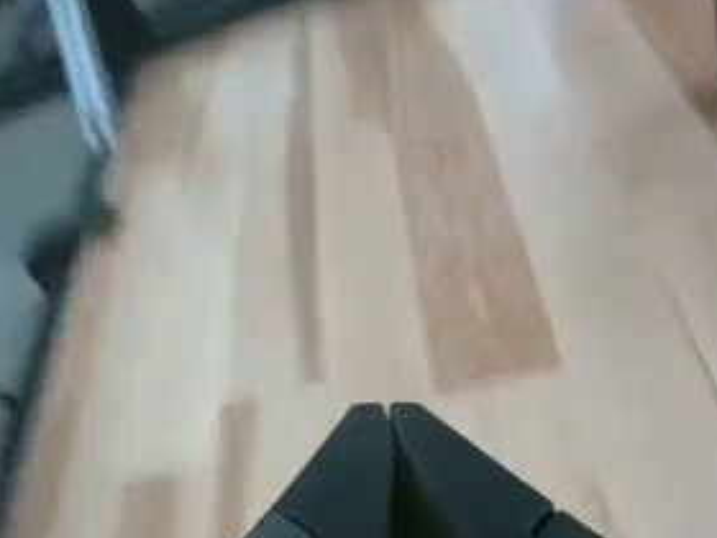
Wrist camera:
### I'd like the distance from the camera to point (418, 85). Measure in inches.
Around 18.3 inches.

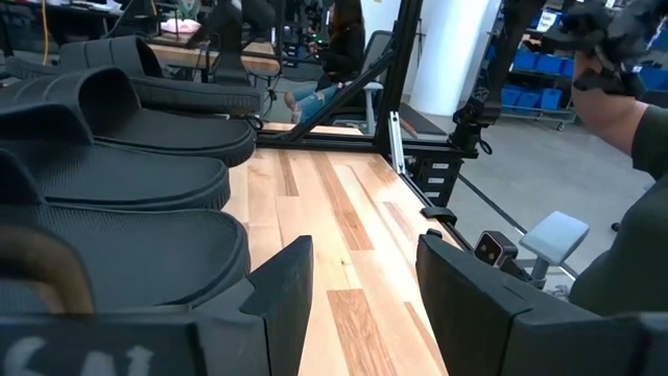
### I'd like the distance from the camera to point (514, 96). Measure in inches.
Around 196.0 inches.

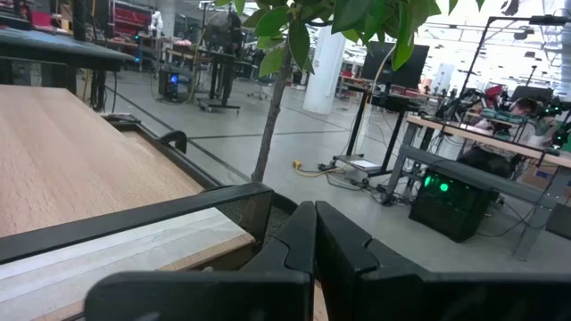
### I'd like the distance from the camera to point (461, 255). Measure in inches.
Around 84.9 inches.

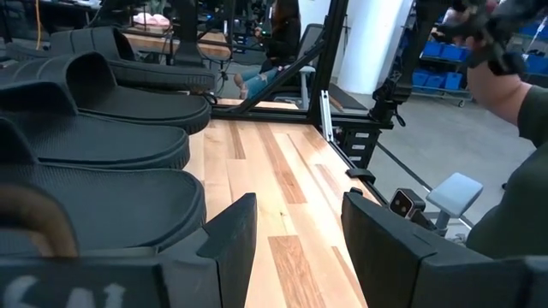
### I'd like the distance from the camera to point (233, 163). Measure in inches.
Around 22.7 inches.

